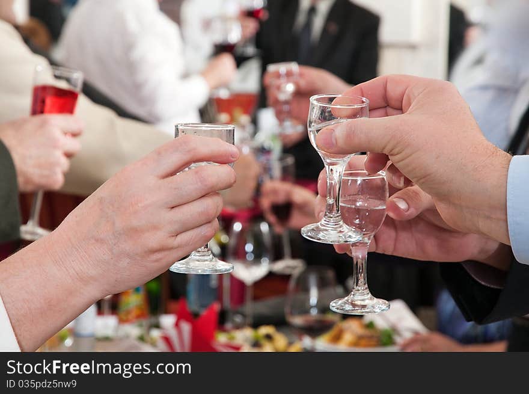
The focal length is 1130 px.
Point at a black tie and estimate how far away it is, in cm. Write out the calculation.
Position in the image: (306, 38)
Edge pixels: (302, 64), (311, 5)
Size in the image = √((311 - 302)² + (64 - 5)²) = 60 px
Physical size ≈ 16.0 cm
Depth = focal length · physical size / size in the image = 1130 · 16.0 / 60 = 301.3 cm
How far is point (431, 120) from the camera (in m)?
0.960
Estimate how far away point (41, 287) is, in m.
0.969
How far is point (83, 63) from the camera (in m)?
2.391
